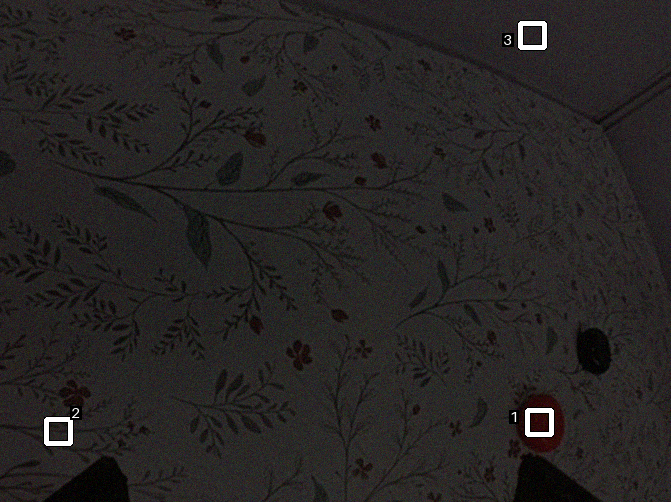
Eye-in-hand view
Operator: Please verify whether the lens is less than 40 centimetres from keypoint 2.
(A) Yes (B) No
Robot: (A)
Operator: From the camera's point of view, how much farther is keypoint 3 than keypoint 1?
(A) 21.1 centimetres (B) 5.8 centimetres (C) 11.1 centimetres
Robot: (A)
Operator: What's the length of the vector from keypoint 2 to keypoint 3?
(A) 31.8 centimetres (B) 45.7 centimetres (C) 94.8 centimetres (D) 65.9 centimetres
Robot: (D)
